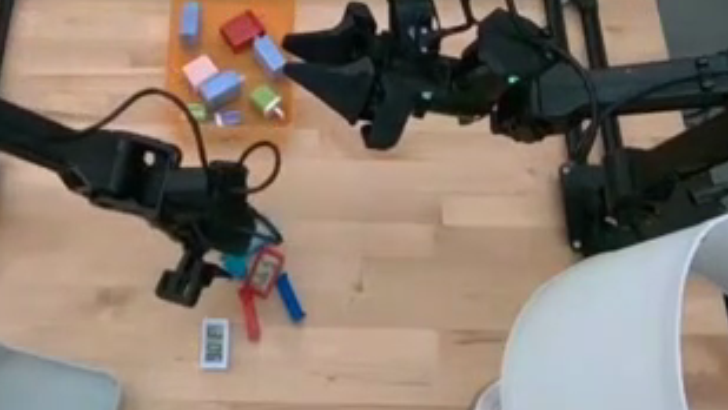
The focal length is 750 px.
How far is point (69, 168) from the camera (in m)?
0.738
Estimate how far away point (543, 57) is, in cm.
64.0
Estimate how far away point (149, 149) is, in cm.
80.6
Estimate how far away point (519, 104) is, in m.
0.683
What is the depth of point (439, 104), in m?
0.704
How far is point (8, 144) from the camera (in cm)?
70.3
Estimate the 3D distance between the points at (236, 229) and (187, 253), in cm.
8.3
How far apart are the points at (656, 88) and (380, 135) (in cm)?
26.6
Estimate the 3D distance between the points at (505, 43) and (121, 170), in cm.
38.9
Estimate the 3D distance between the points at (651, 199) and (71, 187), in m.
0.669
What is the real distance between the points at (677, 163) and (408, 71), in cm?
37.2
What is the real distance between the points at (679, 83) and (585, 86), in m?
0.079
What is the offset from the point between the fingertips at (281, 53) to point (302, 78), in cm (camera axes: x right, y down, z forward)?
1.8, 2.5, -2.4
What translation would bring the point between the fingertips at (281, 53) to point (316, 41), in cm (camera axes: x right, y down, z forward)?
3.5, -1.3, 2.9
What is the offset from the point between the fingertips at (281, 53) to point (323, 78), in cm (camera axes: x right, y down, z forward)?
3.7, 2.5, -2.8
